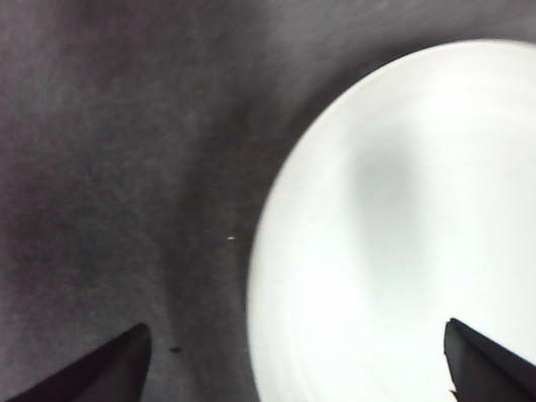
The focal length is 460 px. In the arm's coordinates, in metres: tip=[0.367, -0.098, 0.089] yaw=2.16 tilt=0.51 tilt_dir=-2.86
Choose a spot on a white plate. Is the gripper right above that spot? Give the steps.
White plate: at (444, 233)
Spot straight below the gripper: (281, 319)
Error right in the picture: about 0.072 m
Error up in the picture: about 0.035 m
Picture right, in the arm's axes = (cos(yaw), sin(yaw)) = (cos(2.16), sin(2.16)) = (-0.556, 0.831)
Picture up, in the arm's axes = (-sin(yaw), cos(yaw)) = (-0.831, -0.556)
Move = error right * picture right + error up * picture up = 0.072 * (-0.556, 0.831) + 0.035 * (-0.831, -0.556) = (-0.069, 0.040) m
Target = tip + move = (0.367, -0.098) + (-0.069, 0.040) = (0.298, -0.058) m
Distance to move = sqrt((-0.069)^2 + 0.040^2) = 0.080 m
Lined up (within 0.02 m)? 0.080 >= 0.02, so no
